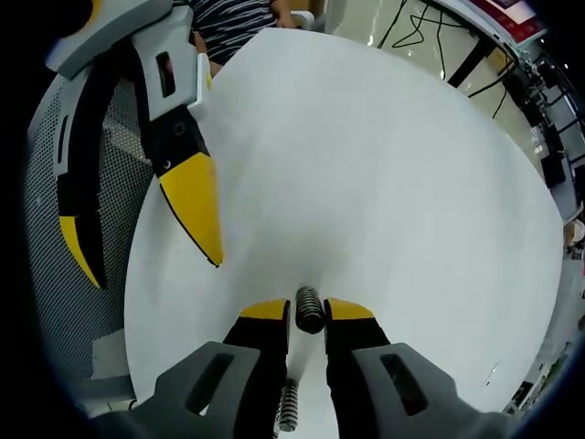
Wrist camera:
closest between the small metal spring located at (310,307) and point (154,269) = small metal spring located at (310,307)
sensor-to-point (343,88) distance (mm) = 177
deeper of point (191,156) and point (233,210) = point (233,210)
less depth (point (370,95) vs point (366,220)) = point (366,220)
